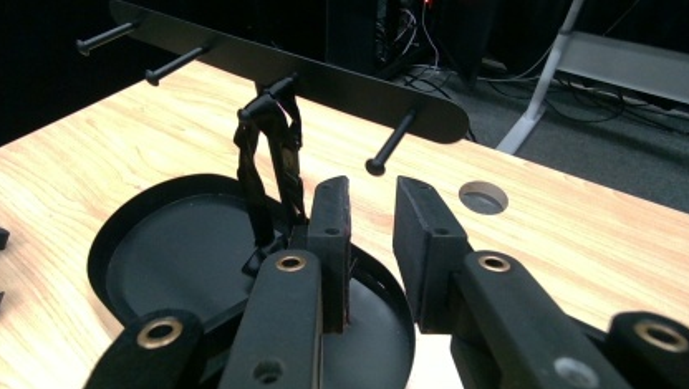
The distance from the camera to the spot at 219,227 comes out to 353 millimetres.
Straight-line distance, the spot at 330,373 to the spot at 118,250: 231 millimetres.
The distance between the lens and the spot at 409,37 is 1750 millimetres.
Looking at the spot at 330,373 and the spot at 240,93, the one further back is the spot at 240,93.
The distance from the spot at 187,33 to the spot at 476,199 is 308 millimetres.
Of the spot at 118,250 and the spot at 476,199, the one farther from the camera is the spot at 476,199.
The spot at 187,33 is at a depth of 214 millimetres.
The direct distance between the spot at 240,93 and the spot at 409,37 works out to 1437 millimetres.
